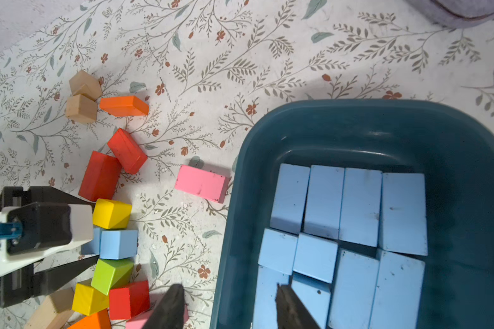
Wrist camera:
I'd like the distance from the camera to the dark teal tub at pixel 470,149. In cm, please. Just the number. 13.8
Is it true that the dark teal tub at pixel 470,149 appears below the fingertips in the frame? no
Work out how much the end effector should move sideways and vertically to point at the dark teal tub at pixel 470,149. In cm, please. 15.6 right; 4.1 up
